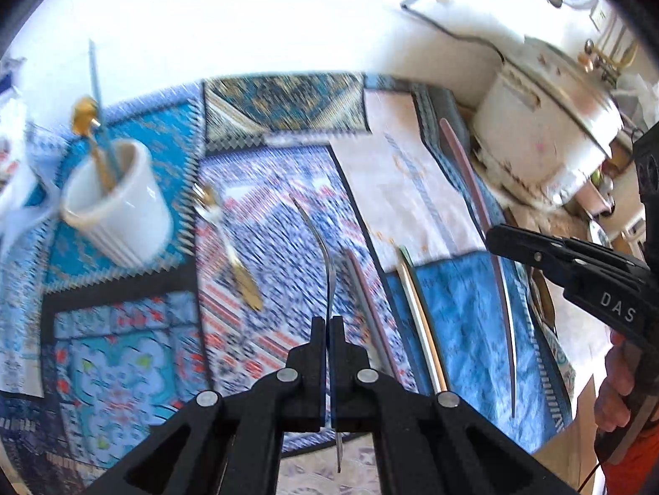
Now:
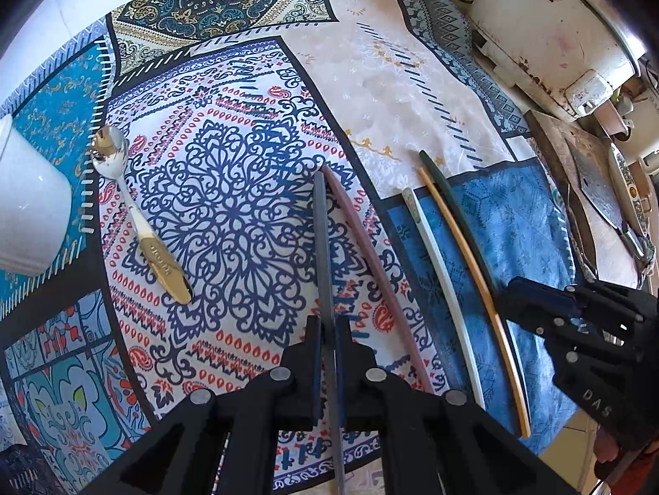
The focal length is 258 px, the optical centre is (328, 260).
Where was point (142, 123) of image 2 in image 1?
[233, 191]
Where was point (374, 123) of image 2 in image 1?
[385, 221]
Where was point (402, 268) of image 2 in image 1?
[392, 312]
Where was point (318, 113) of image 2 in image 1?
[351, 210]
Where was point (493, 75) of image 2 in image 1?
[484, 177]
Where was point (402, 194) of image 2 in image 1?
[397, 269]
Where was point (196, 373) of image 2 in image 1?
[257, 355]
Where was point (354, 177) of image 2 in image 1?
[369, 256]
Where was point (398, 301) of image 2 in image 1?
[387, 330]
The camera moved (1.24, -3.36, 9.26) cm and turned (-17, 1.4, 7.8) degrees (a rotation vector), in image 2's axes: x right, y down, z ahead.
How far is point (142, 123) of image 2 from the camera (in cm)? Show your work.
In image 1: (233, 191)
Lens distortion: too large to triangulate
Depth ≈ 13.3 cm
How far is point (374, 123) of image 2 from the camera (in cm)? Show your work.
In image 1: (385, 221)
Lens distortion: too large to triangulate
Depth ≈ 16.1 cm
